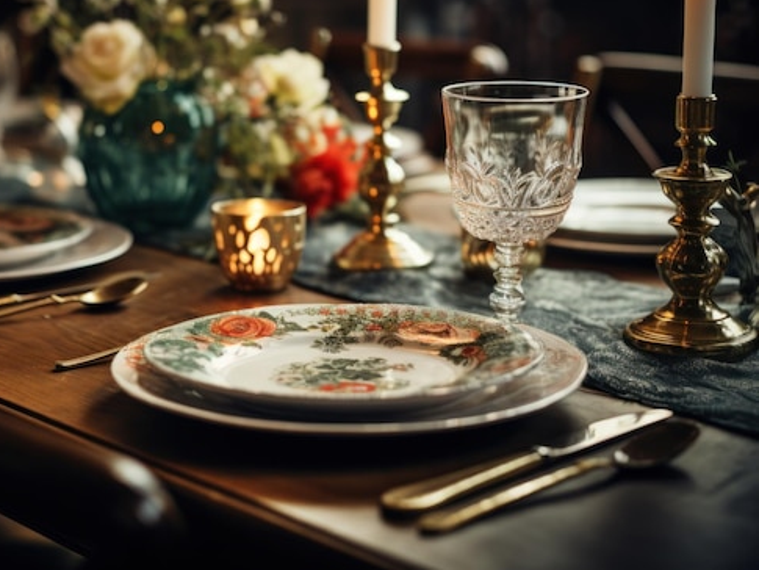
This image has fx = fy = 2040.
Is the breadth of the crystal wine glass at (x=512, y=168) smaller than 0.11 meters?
Yes
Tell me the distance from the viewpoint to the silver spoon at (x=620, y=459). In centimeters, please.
110.6
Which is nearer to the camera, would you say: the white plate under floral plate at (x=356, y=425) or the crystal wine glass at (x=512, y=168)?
white plate under floral plate
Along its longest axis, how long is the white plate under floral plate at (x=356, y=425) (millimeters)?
259
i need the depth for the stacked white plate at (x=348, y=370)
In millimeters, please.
1233
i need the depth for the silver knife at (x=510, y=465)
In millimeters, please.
1093
